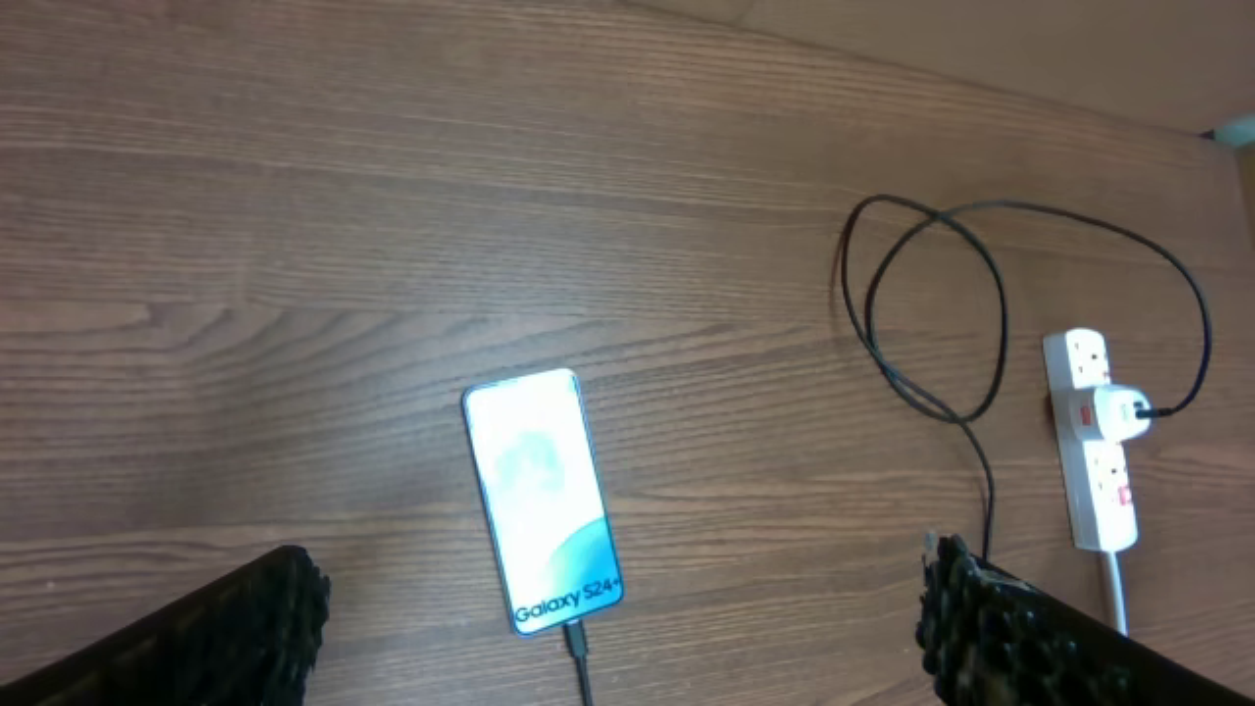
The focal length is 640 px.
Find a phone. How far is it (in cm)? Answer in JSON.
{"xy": [524, 410], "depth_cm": 41.3}
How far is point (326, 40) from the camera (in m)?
0.411
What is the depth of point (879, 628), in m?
0.502
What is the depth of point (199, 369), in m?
0.357
